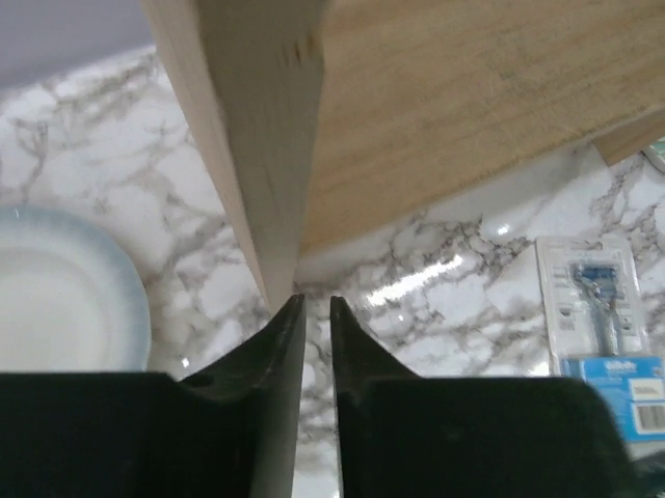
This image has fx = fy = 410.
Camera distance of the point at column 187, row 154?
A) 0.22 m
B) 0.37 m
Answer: B
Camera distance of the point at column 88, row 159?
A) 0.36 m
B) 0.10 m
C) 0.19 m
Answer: A
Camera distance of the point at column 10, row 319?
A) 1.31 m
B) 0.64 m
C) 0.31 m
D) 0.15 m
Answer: C
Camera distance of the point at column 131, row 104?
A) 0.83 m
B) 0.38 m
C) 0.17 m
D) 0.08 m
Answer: B
